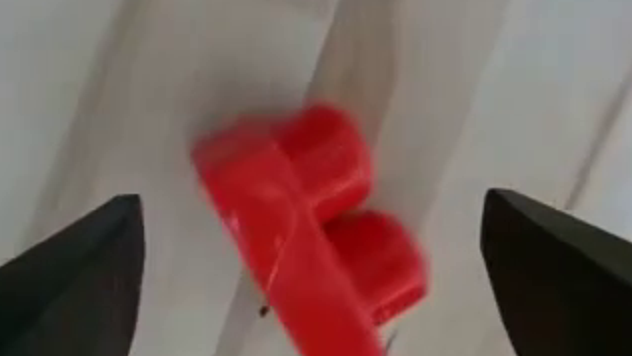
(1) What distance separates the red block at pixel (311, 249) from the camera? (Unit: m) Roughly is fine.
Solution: around 0.15 meters
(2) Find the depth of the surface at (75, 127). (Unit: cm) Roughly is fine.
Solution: around 16 centimeters
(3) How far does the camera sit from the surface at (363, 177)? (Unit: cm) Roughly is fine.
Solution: around 16 centimeters
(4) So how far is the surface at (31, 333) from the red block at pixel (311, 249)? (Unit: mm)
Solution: around 88 millimeters
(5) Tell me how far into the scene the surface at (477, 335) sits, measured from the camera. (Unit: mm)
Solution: around 197 millimeters
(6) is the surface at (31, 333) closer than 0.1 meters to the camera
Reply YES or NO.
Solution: YES
